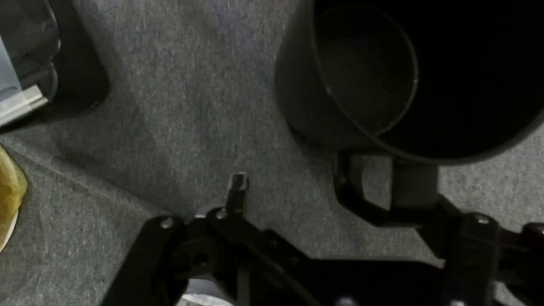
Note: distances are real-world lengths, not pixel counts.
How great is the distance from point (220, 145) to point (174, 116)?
0.031m

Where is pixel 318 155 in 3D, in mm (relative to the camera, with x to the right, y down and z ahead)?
(29, 0, 192)

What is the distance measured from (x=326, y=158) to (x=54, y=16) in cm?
15.2

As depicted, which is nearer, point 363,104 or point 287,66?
point 287,66

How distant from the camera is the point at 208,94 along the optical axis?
0.184 m

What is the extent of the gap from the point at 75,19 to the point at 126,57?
0.098ft

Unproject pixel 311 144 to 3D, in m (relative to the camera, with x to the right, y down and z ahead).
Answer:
(0.024, -0.006, 0.191)

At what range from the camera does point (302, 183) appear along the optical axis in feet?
0.631

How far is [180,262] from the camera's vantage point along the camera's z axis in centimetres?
10.9

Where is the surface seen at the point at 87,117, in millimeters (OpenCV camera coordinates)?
(-106, -21, 179)

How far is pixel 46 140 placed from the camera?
0.586 feet

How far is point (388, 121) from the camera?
0.542 feet

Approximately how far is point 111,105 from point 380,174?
0.167m

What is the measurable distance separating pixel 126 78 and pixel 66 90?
2.24 inches

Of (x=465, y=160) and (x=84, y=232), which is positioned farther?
(x=84, y=232)

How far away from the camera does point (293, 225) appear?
19.3cm

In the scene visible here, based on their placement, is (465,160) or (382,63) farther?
(382,63)

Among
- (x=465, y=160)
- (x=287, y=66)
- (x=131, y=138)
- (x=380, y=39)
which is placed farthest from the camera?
(x=131, y=138)

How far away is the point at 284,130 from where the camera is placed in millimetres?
190

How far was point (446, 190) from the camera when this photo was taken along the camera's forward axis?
201 mm

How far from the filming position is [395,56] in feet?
0.534

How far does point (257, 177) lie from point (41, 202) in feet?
0.416

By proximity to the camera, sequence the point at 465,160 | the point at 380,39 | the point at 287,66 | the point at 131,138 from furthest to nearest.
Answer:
the point at 131,138 > the point at 380,39 > the point at 287,66 > the point at 465,160
